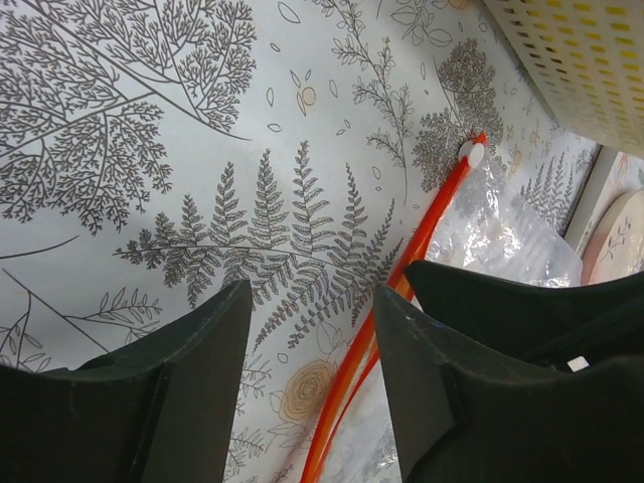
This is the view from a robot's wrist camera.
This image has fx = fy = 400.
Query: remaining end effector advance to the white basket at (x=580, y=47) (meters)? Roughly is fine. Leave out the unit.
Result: 0.12
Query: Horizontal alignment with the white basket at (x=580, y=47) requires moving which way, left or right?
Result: right
